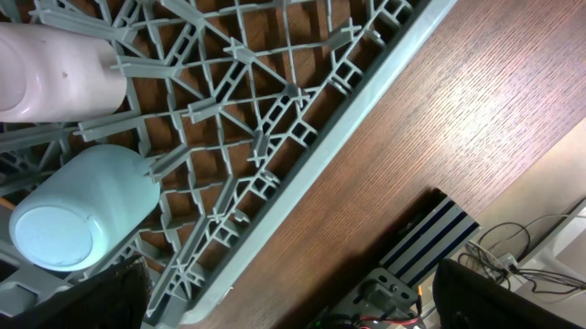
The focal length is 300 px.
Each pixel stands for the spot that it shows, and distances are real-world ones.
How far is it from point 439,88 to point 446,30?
0.053 m

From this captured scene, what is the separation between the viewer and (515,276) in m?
1.130

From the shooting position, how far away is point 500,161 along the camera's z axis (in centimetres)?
31.7

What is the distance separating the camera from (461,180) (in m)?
0.322

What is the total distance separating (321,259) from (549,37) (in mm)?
320

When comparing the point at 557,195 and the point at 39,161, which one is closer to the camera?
the point at 39,161

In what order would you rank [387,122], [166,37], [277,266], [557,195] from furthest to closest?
1. [557,195]
2. [277,266]
3. [387,122]
4. [166,37]

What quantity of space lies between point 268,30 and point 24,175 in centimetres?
27.0

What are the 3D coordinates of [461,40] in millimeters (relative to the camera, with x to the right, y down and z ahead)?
(162, -117, 280)

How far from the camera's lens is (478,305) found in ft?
0.239

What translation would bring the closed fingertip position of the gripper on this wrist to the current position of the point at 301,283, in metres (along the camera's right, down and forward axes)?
(0.014, 0.108, 0.256)

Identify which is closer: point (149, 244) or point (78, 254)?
point (78, 254)

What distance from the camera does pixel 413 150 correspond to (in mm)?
310

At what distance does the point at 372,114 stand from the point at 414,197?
0.106 m

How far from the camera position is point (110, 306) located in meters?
0.075

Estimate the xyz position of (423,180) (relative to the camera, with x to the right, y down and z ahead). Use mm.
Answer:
(144, 19, 320)

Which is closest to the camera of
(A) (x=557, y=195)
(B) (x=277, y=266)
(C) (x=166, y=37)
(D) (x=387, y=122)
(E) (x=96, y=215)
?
(E) (x=96, y=215)

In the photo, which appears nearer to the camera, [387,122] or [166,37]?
[166,37]

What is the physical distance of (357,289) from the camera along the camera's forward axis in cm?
32.1

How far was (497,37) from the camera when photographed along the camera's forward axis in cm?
28.1

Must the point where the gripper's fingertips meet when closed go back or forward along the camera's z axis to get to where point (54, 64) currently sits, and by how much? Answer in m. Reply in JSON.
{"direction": "forward", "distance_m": 0.089}

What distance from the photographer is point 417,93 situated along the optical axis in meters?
0.293

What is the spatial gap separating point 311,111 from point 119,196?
179 millimetres

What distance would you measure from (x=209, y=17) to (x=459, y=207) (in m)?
0.309

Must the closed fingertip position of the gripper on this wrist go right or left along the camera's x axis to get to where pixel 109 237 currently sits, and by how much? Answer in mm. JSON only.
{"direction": "left", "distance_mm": 118}

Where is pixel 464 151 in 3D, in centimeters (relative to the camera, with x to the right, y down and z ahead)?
(18.4, -1.3, 31.2)

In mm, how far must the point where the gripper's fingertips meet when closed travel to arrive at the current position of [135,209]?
179
